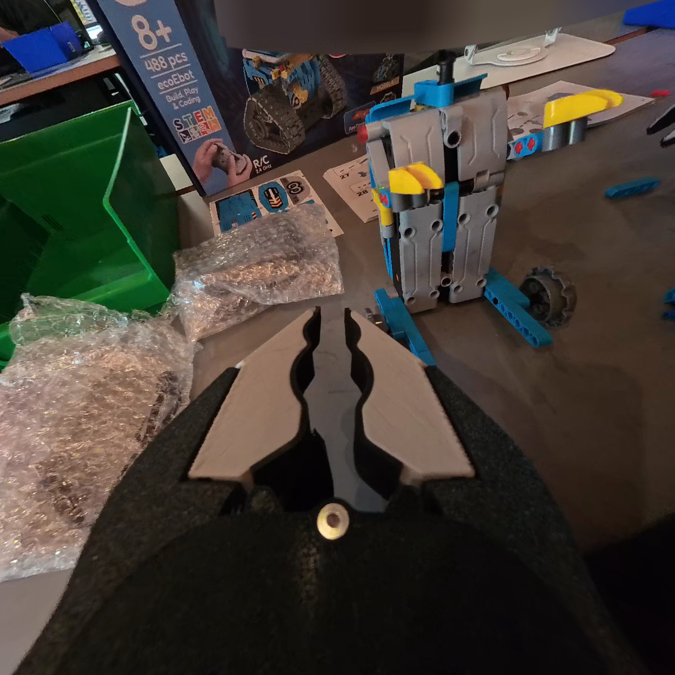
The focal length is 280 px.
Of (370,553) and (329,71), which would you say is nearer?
(370,553)

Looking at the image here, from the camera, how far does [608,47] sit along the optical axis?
1.410 feet

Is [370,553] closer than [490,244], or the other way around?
[370,553]

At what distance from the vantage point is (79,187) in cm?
37.9

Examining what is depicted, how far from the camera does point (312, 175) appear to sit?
37.3cm

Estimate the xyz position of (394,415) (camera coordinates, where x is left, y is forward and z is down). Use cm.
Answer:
(-1.6, 7.7, 2.1)

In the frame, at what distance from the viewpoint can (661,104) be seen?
32.1 centimetres

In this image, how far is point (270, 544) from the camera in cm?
4.8

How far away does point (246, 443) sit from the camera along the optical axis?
0.229 feet

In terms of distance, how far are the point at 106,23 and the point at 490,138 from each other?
34.5cm

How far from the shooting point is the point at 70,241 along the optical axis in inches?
15.06

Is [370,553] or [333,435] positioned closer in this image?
[370,553]

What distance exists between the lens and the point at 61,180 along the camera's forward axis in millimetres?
368

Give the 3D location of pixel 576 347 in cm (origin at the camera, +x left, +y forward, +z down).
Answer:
(-15.1, 17.9, 0.7)

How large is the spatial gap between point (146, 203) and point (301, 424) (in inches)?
11.26

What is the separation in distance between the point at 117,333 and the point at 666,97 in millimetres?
616

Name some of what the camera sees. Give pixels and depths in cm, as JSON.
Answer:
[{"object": "kit box", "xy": [226, 95], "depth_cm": 31.9}, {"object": "brick model", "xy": [436, 204], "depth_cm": 15.5}, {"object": "sticker sheet", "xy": [263, 199], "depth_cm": 35.9}, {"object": "grey table", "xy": [511, 420], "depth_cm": 16.2}, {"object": "black gear wheel", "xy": [547, 299], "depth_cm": 17.5}, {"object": "green bin", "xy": [84, 212], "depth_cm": 39.9}]
